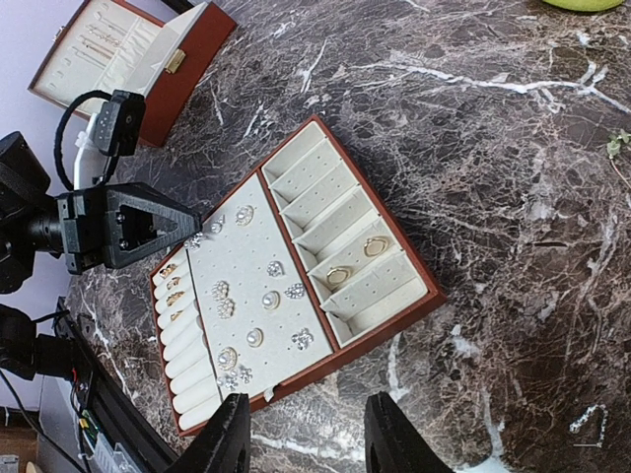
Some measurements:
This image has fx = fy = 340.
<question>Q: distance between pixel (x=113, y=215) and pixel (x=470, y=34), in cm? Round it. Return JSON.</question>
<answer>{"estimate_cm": 31}</answer>
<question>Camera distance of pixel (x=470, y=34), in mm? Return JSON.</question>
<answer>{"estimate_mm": 201}</answer>
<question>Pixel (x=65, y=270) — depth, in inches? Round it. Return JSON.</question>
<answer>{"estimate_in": 23}</answer>
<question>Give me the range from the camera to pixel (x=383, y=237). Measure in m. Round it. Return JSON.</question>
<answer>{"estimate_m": 0.18}</answer>
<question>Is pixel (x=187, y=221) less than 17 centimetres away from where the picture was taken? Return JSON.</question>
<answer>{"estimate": false}</answer>
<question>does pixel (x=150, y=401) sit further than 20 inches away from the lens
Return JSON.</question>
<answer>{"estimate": false}</answer>
